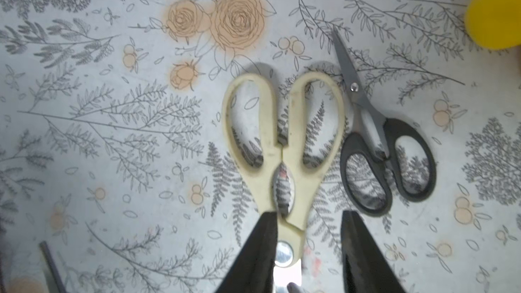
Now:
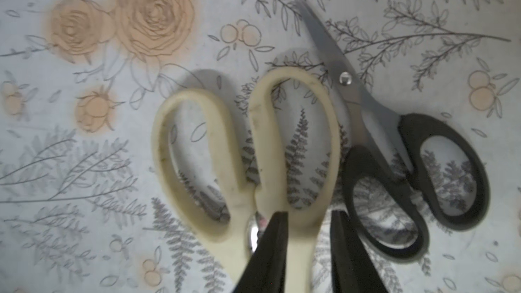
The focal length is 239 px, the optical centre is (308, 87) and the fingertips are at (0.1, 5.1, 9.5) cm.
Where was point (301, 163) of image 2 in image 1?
[315, 138]
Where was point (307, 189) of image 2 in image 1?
[315, 156]
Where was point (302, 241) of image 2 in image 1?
[306, 191]
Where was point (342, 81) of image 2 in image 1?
[352, 88]
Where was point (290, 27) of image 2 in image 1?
[324, 47]
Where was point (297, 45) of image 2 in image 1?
[327, 59]
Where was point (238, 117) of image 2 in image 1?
[279, 99]
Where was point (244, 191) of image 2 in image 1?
[276, 147]
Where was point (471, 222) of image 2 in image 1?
[422, 201]
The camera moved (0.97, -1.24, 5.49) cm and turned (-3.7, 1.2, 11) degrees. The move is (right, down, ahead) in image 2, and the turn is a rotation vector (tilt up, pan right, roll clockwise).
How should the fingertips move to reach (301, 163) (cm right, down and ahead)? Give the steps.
In image 1: (315, 138)
Lens distortion: small
Corrected for the turn = (315, 138) rotated by (3.7, -1.2, -11) degrees = (318, 120)
Disparity in y = 120 − 163 = -43 px
Pixels from centre = 120 − 87 = 33 px
Depth = (focal length × move down − pixels from centre × move ahead) / disparity = (239 × (-1.24) − 33 × 5.49) / (-43) = (-296.36 − 181.17) / (-43) = -477.53 / (-43) = 11.1 cm
Right of the camera ≈ -0.3 cm
Down from the camera ≈ 3.3 cm
From the fingertips = (right, down, depth) − fingertips = (-0.3, 3.3, 11.1) − (0.1, 5.1, 9.5) = (-0.4, -1.8, 1.6) cm
Between the fingers? no
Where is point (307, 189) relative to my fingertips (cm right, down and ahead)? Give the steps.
In image 1: (315, 156)
Lens distortion: small
Corrected for the turn = (315, 156) rotated by (3.7, -1.2, -11) degrees = (321, 138)
Disparity in y = 138 − 189 = -51 px
Pixels from centre = 138 − 87 = 51 px
Depth = (focal length × move down − pixels from centre × move ahead) / disparity = (239 × (-1.24) − 51 × 5.49) / (-51) = (-296.36 − 279.99) / (-51) = -576.35 / (-51) = 11.3 cm
Right of the camera ≈ -0.1 cm
Down from the camera ≈ 4.5 cm
From the fingertips = (right, down, depth) − fingertips = (-0.1, 4.5, 11.3) − (0.1, 5.1, 9.5) = (-0.2, -0.6, 1.8) cm
Between the fingers? no
